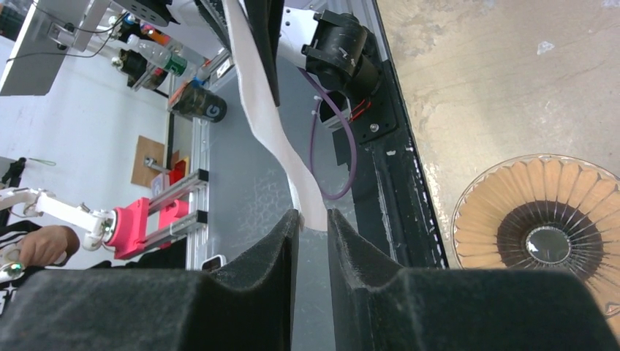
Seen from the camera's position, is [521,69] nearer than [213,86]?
Yes

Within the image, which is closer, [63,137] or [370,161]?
[370,161]

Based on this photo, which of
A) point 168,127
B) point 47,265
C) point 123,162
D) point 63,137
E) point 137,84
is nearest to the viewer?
point 47,265

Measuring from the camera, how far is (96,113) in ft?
7.890

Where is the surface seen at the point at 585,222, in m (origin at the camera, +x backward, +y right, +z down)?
(-0.205, 0.176, 0.027)

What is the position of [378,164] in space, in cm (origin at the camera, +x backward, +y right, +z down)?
(-48.3, 9.5, -2.4)

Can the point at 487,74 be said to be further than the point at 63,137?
No

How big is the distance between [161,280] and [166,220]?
93.0 cm

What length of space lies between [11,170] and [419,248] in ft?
8.049

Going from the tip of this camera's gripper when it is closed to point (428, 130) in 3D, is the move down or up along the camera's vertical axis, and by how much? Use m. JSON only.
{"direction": "up", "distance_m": 0.086}

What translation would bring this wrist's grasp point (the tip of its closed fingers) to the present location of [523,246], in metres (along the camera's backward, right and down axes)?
(-0.082, 0.154, 0.033)

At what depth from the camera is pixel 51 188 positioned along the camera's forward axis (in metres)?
2.001

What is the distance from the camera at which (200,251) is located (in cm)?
73.5

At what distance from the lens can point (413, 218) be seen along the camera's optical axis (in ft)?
1.403

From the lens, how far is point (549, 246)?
0.227 meters

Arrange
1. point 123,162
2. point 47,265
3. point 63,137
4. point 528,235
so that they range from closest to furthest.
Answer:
point 528,235 → point 47,265 → point 63,137 → point 123,162

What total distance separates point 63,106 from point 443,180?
2726mm

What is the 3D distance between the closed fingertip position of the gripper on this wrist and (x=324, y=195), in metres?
0.381

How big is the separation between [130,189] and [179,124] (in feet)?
2.548

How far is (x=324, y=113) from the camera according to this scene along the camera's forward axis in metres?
0.573

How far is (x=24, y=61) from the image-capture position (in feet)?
2.853

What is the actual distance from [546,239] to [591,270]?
35 mm

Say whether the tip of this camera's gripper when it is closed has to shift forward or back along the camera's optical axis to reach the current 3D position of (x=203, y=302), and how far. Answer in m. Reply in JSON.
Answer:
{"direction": "back", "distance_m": 0.112}

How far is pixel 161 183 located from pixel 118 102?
75.3 cm

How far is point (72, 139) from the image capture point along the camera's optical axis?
7.231 ft

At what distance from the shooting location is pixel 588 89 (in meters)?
0.339

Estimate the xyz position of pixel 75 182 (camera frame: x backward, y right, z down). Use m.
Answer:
(-2.120, -1.622, 0.012)
